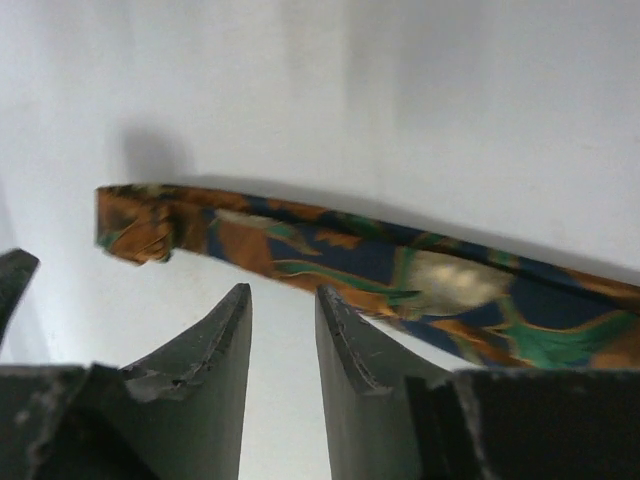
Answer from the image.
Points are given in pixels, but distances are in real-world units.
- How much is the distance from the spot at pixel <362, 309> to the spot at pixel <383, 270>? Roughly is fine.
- roughly 24 mm
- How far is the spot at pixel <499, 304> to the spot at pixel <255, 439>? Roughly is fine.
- roughly 190 mm
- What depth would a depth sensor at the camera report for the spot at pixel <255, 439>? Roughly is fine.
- roughly 279 mm
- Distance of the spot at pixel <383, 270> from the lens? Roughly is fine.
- roughly 186 mm
